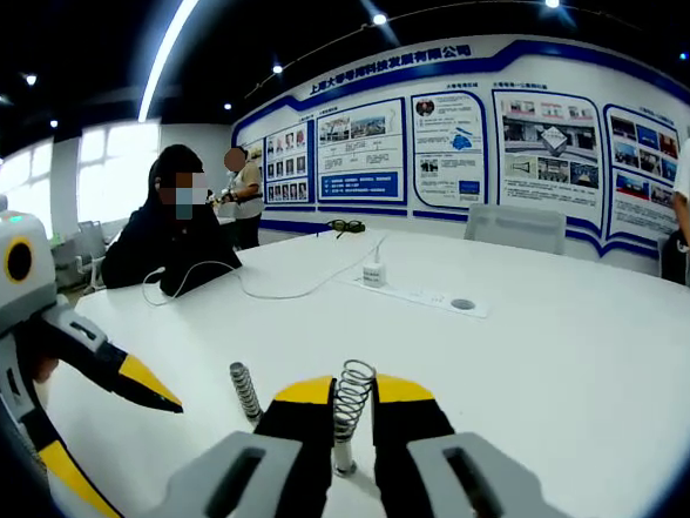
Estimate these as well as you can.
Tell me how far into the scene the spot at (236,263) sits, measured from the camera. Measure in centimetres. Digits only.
60.1

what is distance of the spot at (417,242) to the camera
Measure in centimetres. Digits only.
83.7

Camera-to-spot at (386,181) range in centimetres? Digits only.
233.1

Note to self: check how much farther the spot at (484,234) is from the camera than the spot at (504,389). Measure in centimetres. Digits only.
70.5

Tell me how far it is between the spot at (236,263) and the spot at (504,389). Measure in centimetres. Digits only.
61.9

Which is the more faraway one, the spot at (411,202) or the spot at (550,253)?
spot at (411,202)

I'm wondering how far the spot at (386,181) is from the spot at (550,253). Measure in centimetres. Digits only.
184.5

